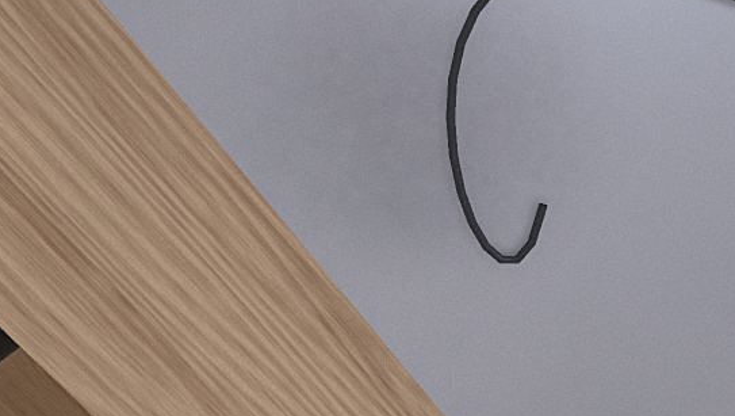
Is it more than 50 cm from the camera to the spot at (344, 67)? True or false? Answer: false
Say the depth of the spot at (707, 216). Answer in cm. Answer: ~27.5 cm
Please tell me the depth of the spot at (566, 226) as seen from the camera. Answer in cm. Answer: ~28.2 cm
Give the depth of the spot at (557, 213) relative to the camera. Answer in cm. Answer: ~28.1 cm
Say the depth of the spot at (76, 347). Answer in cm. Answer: ~31.6 cm
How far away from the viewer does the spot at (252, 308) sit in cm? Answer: ~30.4 cm
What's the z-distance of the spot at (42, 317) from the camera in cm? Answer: ~31.4 cm
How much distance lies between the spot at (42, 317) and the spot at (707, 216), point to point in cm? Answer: ~29.2 cm
